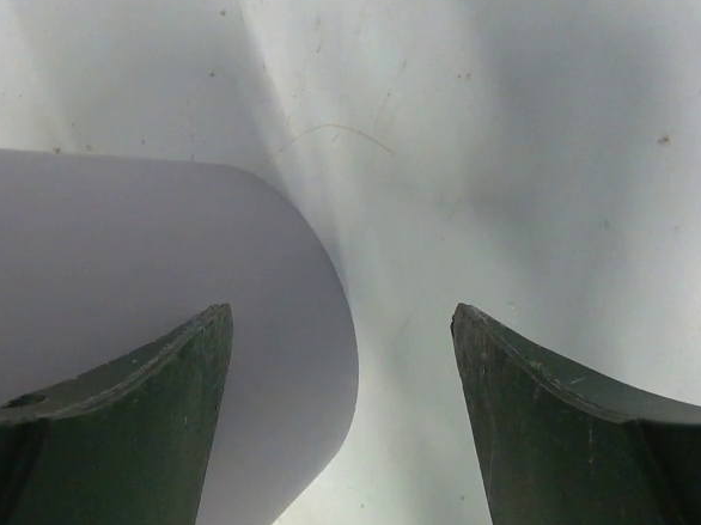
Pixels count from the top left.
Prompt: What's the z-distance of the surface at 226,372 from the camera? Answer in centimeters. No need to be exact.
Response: 14

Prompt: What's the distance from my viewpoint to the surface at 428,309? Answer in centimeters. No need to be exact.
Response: 19

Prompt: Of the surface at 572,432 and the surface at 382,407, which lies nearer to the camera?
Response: surface at 572,432

